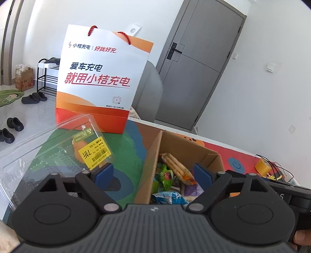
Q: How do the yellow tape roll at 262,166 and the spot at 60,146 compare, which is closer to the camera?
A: spot at 60,146
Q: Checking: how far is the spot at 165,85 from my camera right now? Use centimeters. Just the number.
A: 186.7
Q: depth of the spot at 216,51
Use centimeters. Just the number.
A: 159.6
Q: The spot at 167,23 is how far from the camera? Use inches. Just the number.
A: 55.2
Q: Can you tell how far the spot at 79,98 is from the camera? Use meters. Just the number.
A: 0.309
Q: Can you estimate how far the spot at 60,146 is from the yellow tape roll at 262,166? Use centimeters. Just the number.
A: 72.6
